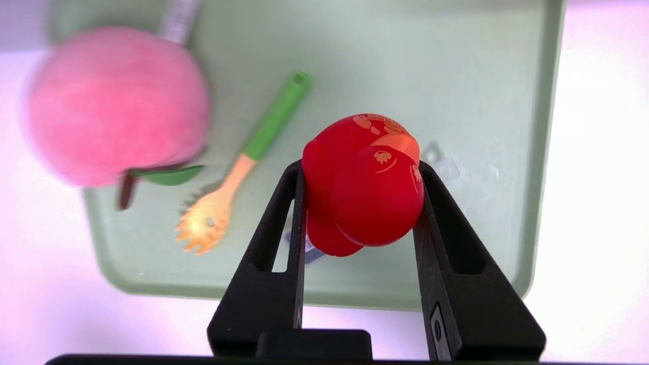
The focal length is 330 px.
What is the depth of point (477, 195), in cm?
25.1
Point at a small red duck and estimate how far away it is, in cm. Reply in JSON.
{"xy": [363, 184], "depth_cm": 8.9}
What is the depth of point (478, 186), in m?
0.25
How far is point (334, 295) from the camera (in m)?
0.29
